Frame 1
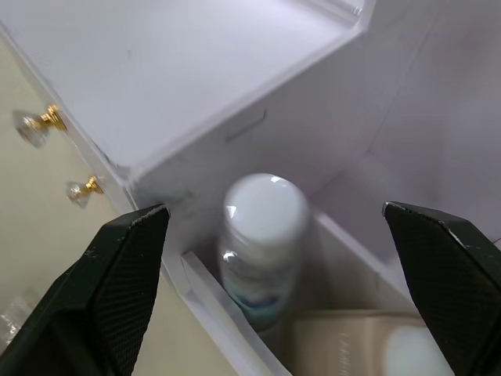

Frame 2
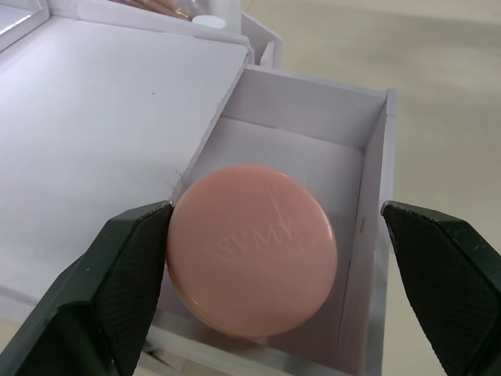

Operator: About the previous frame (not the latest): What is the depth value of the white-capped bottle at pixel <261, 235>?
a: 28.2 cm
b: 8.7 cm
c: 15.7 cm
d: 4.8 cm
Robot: b
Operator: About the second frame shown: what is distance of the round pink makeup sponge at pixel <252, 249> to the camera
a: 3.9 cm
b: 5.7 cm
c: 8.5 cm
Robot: c
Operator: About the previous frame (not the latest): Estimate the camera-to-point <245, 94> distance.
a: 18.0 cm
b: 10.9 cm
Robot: b
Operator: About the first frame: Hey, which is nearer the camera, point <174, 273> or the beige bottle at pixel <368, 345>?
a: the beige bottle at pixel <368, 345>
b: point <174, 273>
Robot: a
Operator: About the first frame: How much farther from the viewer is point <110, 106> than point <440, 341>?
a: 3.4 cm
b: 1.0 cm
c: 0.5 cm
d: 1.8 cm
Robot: a
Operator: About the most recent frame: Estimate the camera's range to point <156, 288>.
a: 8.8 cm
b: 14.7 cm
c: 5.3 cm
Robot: a
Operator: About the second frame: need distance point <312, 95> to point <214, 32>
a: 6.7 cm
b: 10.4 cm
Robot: a
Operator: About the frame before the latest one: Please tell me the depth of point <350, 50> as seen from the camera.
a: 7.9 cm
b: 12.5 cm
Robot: b
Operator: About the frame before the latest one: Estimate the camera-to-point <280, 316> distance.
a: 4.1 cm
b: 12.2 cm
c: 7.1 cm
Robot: b
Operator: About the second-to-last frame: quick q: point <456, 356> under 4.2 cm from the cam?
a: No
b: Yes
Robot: a
